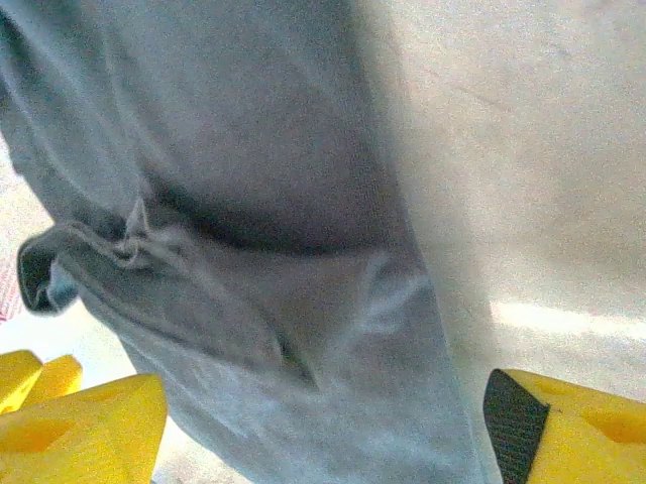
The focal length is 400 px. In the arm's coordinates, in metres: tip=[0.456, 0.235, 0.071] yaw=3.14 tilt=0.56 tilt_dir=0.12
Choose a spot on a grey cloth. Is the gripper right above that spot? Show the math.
Grey cloth: at (196, 141)
Going straight down, the gripper lands at: (402, 287)
Error right in the picture ≈ -0.081 m
Error up in the picture ≈ 0.038 m
Picture right, in the arm's axes = (cos(yaw), sin(yaw)) = (cos(3.14), sin(3.14)) = (-1.000, 0.002)
Picture up, in the arm's axes = (-sin(yaw), cos(yaw)) = (-0.002, -1.000)
Move = error right × picture right + error up × picture up = -0.081 × (-1.000, 0.002) + 0.038 × (-0.002, -1.000) = (0.081, -0.038) m
New position = tip + move = (0.456, 0.235) + (0.081, -0.038) = (0.537, 0.197) m
Distance to move = √(0.081² + (-0.038)²) = 0.089 m
Lined up (within 0.02 m)? 0.089 ≥ 0.02, so no
